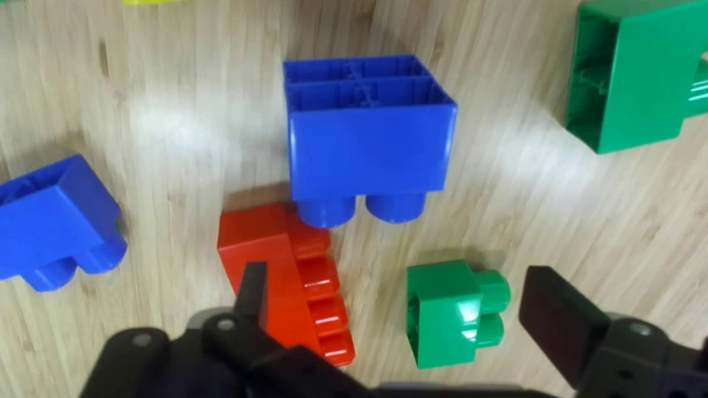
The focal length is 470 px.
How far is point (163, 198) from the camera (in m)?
0.260
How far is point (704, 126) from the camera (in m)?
0.255
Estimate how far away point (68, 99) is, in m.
0.225
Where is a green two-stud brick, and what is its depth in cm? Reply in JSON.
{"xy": [443, 318], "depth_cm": 28.3}
